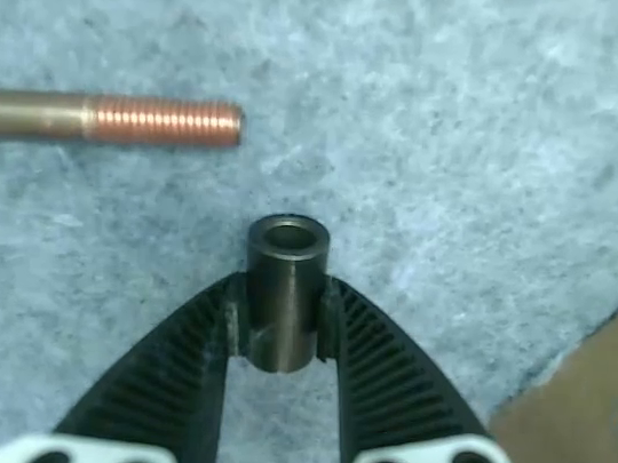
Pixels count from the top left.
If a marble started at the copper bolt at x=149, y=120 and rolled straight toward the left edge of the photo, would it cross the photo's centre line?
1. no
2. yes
1
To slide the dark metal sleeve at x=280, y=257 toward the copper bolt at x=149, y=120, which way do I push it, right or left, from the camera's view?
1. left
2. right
1
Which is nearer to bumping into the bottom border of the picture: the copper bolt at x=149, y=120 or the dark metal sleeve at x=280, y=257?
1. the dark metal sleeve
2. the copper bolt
1
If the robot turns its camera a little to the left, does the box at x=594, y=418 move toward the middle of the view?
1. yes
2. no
2
